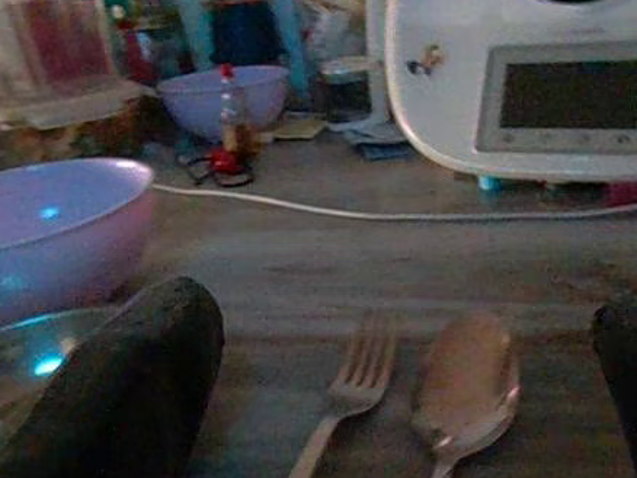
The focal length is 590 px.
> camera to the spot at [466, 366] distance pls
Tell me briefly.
Looks like 0.243 m.
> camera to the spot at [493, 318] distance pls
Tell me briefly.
Looks like 0.271 m.
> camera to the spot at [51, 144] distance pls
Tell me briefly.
Looks like 0.606 m.
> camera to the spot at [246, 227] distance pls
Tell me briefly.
Looks like 0.445 m.
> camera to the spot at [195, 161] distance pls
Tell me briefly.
Looks like 0.606 m.
